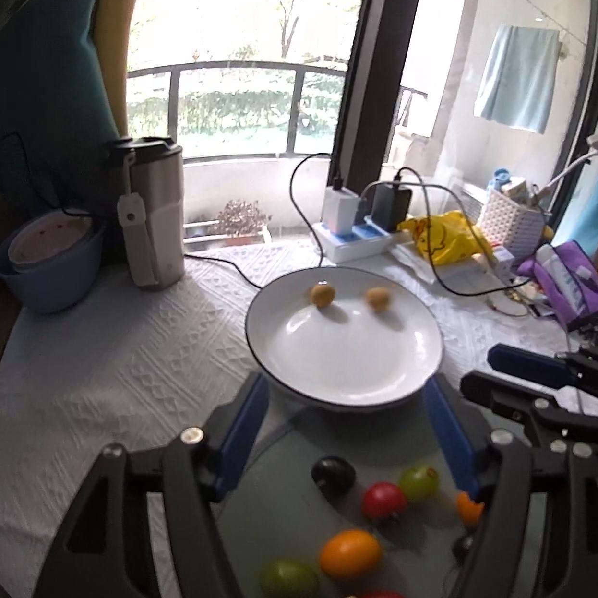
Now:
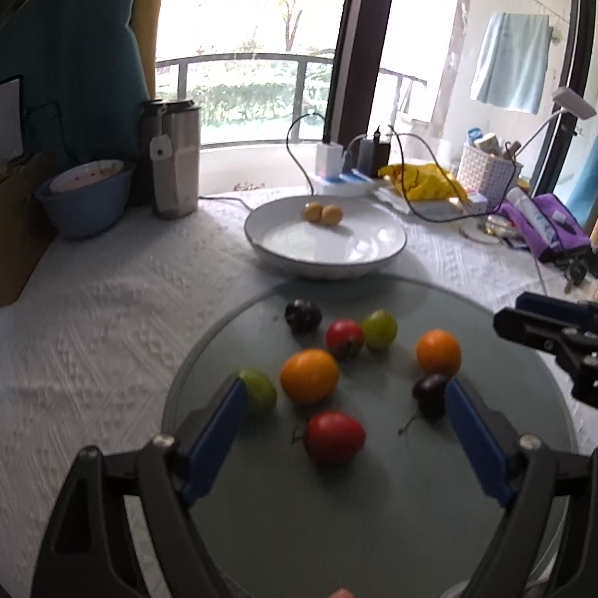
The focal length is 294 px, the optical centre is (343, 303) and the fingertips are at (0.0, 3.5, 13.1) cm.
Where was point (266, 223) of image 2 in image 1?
[272, 319]
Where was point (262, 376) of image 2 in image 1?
[302, 566]
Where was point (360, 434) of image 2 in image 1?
out of view
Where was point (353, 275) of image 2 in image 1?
[386, 409]
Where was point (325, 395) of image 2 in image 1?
[367, 572]
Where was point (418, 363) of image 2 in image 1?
[458, 515]
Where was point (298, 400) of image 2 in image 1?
[339, 580]
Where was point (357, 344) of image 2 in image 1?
[399, 510]
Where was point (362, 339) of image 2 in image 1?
[403, 503]
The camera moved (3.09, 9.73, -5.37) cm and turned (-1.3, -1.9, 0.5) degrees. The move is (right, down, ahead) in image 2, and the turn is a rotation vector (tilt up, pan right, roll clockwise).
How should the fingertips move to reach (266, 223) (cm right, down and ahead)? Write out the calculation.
In image 1: (272, 319)
Lens distortion: small
Without the rotation = (272, 319) rotated by (1.3, 1.9, -0.5) degrees = (282, 313)
Parallax in y = 313 - 223 = 90 px
Pixels from centre = 313 - 303 = 10 px
Depth = (focal length * move down - pixels from centre * move ahead) / parallax = (294 * 9.73 - 10 * (-5.37)) / 90 = (2860.62 - (-53.7)) / 90 = 2914.32 / 90 = 32.4 cm
Right of the camera ~ -8.8 cm
Down from the camera ~ -9.2 cm
Offset = (right, down, depth) - fingertips = (-8.8, -9.2, 32.4) - (0.0, 3.5, 13.1) = (-8.8, -12.7, 19.3) cm
Would closing now pinch that exact spot? no
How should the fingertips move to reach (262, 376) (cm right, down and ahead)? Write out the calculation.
In image 1: (302, 566)
Lens distortion: too large to triangulate
Depth ~ 16.3 cm
Right of the camera ~ -4.7 cm
Down from the camera ~ 4.2 cm
Offset = (right, down, depth) - fingertips = (-4.7, 4.2, 16.3) - (0.0, 3.5, 13.1) = (-4.7, 0.7, 3.2) cm
Would closing now pinch that exact spot? no
